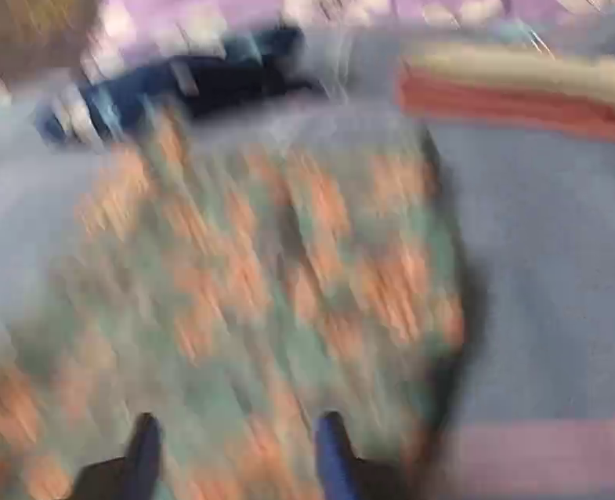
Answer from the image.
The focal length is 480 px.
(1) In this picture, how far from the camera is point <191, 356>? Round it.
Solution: 18 centimetres
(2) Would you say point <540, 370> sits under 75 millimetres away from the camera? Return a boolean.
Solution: False
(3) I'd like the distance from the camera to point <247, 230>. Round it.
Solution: 23 centimetres
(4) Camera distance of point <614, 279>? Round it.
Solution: 18 centimetres
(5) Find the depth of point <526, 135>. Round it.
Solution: 28 centimetres
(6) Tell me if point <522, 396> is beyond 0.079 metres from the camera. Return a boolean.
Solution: True
